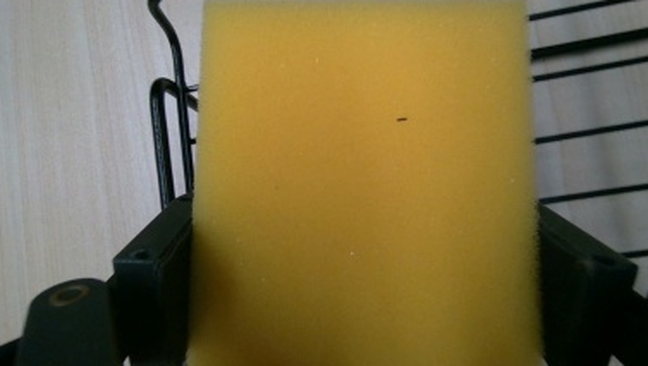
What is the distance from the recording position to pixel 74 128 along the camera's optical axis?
6.34 inches

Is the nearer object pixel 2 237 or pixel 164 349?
pixel 164 349

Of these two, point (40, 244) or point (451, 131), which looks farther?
point (40, 244)

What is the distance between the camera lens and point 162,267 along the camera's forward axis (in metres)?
0.063

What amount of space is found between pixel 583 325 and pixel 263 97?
72 mm

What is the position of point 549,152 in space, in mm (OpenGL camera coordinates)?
(84, 12, -141)

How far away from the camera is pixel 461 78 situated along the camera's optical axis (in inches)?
2.77

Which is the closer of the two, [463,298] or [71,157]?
[463,298]

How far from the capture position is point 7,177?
0.534ft

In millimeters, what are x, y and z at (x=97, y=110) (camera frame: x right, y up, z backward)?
(-100, 32, -160)

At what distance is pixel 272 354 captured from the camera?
7.3 cm

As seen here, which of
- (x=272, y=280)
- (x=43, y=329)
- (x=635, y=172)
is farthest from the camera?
(x=635, y=172)

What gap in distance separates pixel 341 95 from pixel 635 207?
129 millimetres

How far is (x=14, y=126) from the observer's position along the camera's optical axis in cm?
16.4

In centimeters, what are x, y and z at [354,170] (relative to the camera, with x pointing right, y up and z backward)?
(0.6, 0.2, -7.4)

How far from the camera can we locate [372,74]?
72mm

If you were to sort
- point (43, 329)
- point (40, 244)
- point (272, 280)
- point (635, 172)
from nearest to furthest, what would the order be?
point (43, 329) → point (272, 280) → point (635, 172) → point (40, 244)

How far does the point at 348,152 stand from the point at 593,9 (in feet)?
0.435

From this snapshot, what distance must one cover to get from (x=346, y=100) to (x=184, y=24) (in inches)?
4.69

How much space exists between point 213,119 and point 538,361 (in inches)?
3.17

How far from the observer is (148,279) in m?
0.062

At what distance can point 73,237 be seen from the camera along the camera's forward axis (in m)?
0.158

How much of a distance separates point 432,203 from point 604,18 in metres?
0.126
